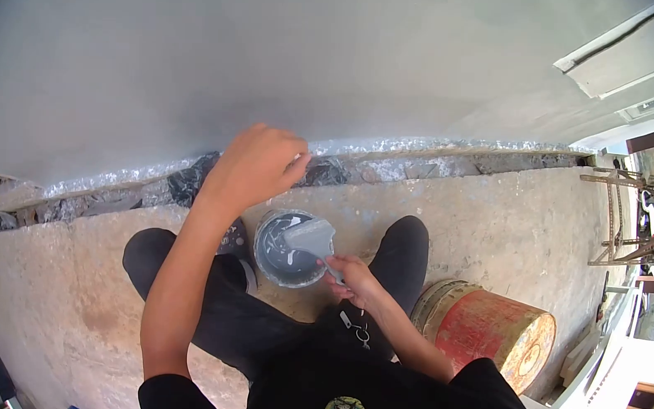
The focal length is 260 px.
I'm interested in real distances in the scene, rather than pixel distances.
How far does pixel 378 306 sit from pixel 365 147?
579 millimetres

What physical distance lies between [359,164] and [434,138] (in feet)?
1.02

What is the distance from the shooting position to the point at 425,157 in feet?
3.29

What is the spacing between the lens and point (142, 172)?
27.17 inches

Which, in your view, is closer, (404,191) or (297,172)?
(297,172)

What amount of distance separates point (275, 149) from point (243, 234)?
1.647ft

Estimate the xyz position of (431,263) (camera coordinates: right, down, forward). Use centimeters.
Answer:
(37.5, 21.2, 84.4)

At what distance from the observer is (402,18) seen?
60.6cm

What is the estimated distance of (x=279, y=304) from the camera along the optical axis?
0.73 m

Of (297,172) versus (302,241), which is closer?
(297,172)

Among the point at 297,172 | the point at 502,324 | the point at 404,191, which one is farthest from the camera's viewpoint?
the point at 404,191

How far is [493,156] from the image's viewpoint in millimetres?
1099

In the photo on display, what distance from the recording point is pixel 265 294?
2.454ft

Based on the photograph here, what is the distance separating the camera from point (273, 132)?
252 mm

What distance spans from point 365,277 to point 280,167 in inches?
8.98

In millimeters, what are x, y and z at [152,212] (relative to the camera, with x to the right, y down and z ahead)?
(-573, 30, 692)

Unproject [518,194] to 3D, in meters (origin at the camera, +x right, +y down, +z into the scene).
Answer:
(0.909, -0.042, 0.955)

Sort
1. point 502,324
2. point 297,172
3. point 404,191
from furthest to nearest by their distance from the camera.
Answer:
1. point 404,191
2. point 502,324
3. point 297,172

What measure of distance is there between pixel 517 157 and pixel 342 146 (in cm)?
109.9

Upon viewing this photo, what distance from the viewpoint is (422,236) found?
0.64 metres

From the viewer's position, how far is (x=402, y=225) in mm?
660

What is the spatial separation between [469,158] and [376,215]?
0.63m

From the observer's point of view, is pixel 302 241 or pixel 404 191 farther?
pixel 404 191
